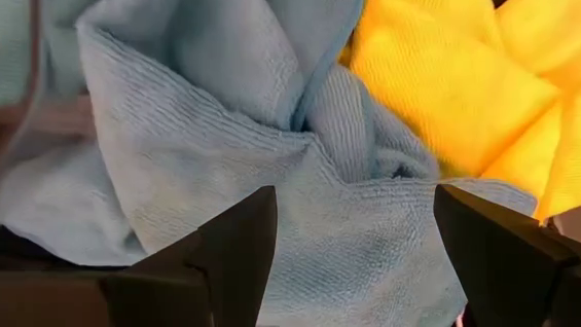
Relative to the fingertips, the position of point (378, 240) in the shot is lower.
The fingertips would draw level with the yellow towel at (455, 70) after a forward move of 8.1 centimeters.
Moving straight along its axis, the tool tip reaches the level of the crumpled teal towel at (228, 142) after 2.5 centimeters.
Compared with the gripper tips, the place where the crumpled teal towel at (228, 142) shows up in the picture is higher.
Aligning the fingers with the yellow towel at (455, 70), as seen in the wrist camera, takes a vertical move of 3.3 centimeters up.
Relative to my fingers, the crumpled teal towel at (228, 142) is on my left.
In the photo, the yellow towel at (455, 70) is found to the right of the gripper.
